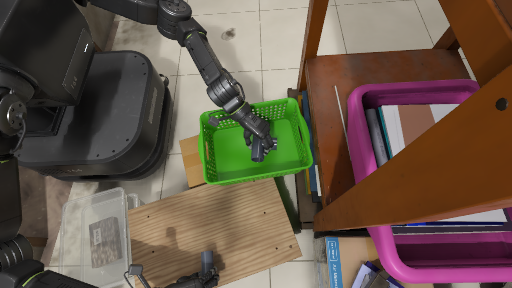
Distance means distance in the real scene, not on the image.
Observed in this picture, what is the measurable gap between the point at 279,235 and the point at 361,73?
0.573 meters

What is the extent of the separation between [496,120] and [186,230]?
70.2 centimetres

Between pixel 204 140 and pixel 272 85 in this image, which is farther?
pixel 272 85

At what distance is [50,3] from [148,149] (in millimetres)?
440

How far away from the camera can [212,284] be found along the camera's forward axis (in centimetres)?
56.6

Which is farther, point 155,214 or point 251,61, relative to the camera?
point 251,61

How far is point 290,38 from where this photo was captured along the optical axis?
3.938 feet

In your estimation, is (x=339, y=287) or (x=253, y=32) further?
(x=253, y=32)

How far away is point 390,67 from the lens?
0.800 meters

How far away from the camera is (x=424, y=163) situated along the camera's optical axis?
0.217 metres

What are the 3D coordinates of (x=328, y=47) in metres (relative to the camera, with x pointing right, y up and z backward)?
(0.346, 0.460, -1.162)

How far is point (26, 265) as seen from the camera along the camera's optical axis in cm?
49.6

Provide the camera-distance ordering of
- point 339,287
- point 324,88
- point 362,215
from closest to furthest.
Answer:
1. point 362,215
2. point 339,287
3. point 324,88

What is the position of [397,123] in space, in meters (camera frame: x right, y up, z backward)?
(0.357, 0.052, -0.615)

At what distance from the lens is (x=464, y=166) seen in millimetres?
173

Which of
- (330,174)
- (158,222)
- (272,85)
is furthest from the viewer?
(272,85)

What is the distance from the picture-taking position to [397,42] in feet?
3.768

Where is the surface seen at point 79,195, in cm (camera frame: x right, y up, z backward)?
(-68.1, -19.9, -94.0)

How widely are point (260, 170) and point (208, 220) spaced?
212 millimetres

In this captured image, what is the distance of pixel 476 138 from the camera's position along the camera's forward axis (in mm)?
162

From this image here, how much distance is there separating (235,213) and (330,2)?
3.933 ft

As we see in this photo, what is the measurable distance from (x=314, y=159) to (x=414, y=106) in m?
0.333

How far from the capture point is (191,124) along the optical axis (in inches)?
40.84
